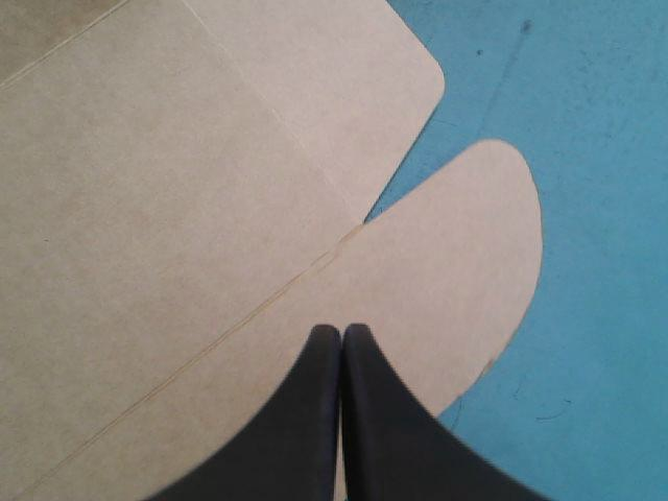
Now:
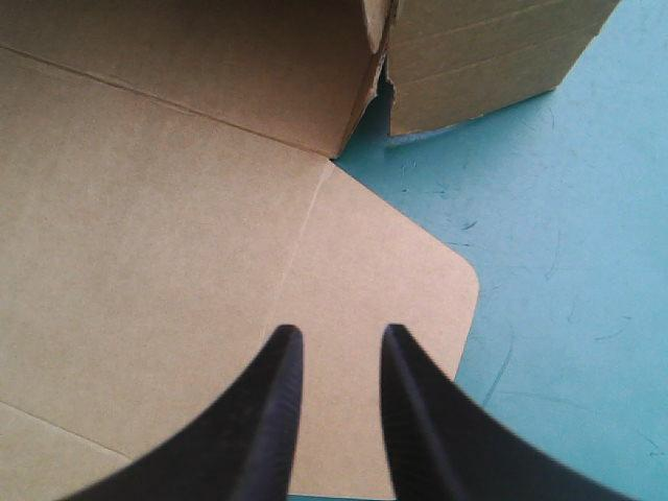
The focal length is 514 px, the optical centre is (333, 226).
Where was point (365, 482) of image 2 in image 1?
out of view
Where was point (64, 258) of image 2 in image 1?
[23, 269]
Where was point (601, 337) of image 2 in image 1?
[541, 415]
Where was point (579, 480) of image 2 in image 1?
on the gripper
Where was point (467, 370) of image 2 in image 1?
hidden
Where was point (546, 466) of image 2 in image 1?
on the gripper
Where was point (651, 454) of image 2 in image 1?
out of view
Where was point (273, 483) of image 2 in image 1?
on the gripper
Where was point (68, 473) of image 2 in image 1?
out of view
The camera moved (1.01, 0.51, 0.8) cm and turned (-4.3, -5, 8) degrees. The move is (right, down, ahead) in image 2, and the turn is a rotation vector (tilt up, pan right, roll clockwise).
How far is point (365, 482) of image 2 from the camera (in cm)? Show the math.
Same point in image 1: out of view, so can't triangulate
Depth ≈ 25.4 cm
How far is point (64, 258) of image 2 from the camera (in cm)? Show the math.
Same point in image 1: (23, 269)
Lens distortion: small
Corrected for the turn = (23, 269) rotated by (4.3, 5, -8) degrees = (89, 267)
Parallax in x = 89 − 64 = 25 px
Pixels from centre = 89 − 333 = -244 px
Depth = (focal length × move right − pixels from centre × move ahead) ÷ parallax = (514 × 1.01 − (-244) × 0.8) ÷ 25 = (519.14 − (-195.2)) ÷ 25 = 714.34 ÷ 25 = 28.6 cm
